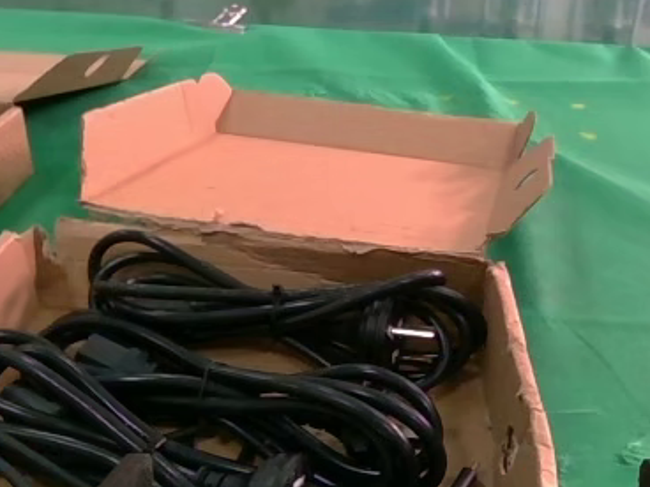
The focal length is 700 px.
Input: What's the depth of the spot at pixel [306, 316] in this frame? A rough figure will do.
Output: 34 cm
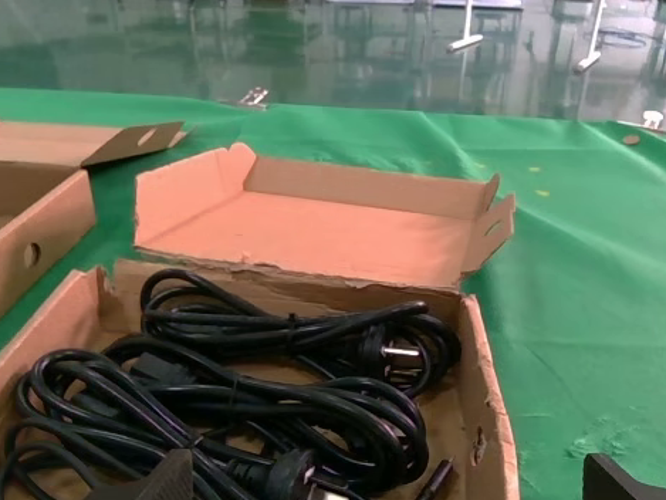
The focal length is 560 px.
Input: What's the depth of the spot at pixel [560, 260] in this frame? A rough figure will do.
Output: 48 cm
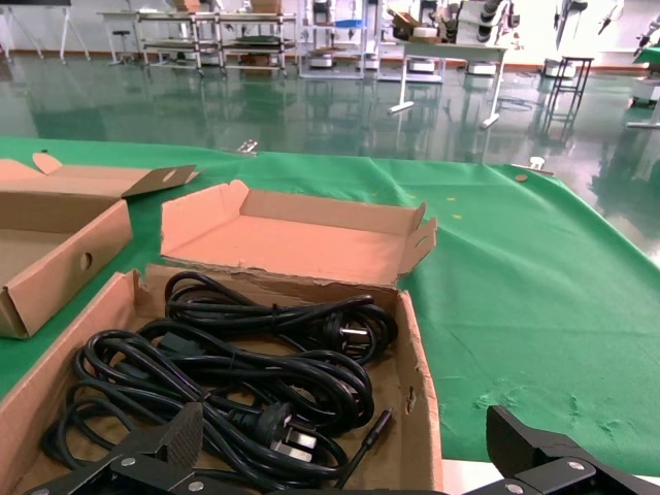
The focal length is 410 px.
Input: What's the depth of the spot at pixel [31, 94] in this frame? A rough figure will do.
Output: 352 cm
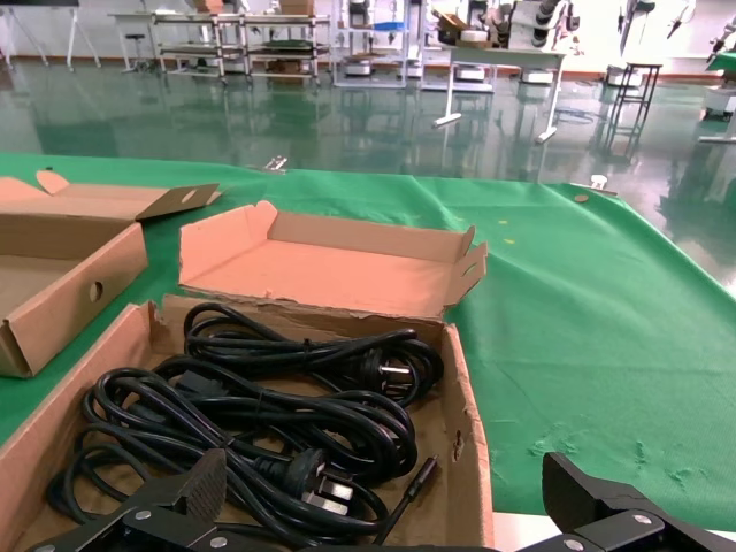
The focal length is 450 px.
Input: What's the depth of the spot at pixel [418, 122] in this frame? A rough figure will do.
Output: 358 cm
